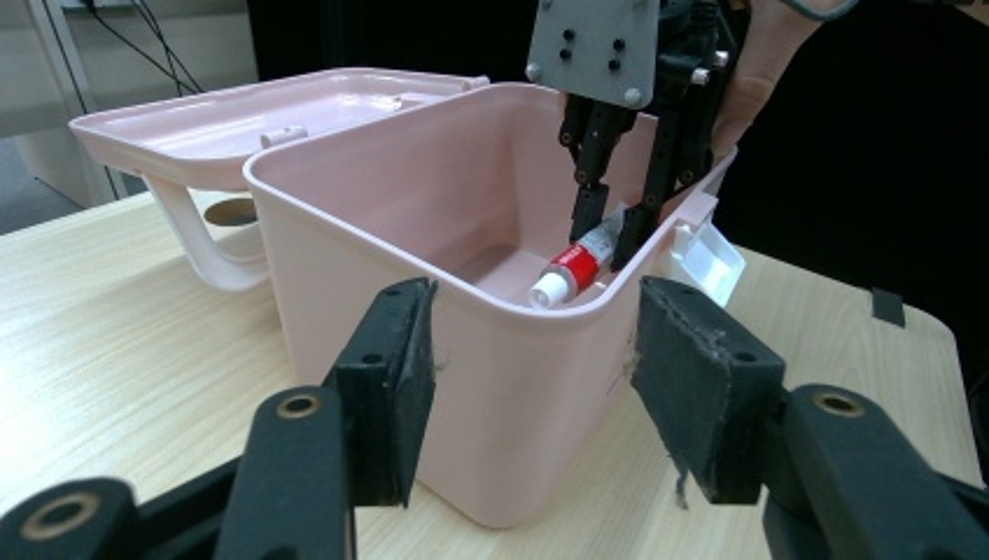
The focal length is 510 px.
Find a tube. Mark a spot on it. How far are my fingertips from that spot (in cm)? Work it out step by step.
Where the fingertips would meet: at (537, 313), depth: about 11.4 cm
Tube: at (572, 267), depth: about 25.0 cm
Ahead = object depth - fingertip depth = 25.0 - 11.4 = 13.6 cm
Right of the fingertips: about 2.9 cm
Down from the fingertips: about -1.4 cm
Straight-line distance = sqrt(ahead^2 + right^2 + down^2) = sqrt(13.6^2 + 2.9^2 + (-1.4)^2) = 14.0 cm
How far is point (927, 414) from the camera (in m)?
0.308
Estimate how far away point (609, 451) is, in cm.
26.2
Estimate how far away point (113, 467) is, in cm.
22.6
